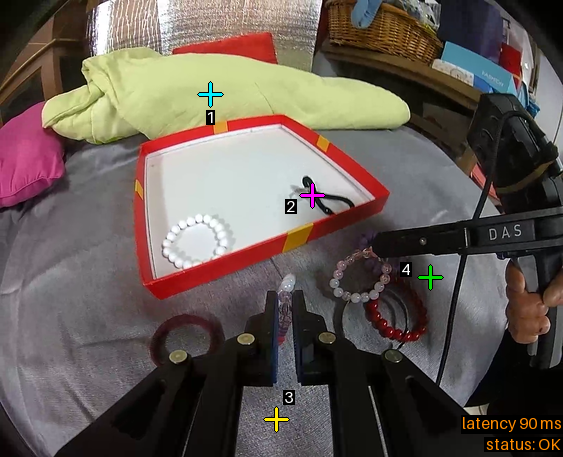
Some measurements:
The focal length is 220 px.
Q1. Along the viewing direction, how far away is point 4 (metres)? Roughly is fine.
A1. ~0.19 m

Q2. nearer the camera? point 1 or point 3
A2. point 3

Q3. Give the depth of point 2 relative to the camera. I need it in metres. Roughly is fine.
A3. ~0.25 m

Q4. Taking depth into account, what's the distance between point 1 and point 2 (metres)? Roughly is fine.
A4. ~0.25 m

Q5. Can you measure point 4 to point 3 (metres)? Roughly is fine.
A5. ~0.20 m

